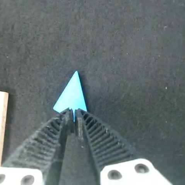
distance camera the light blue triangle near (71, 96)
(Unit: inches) 5.5 inches.
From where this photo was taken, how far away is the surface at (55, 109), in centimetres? 14.0 centimetres.
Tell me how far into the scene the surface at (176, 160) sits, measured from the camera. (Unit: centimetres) 15.4 centimetres.
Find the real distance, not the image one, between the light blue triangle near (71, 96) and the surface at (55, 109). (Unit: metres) 0.017 metres.
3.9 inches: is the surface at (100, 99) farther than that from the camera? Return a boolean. True
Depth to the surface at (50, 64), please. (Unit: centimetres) 14.2 centimetres.
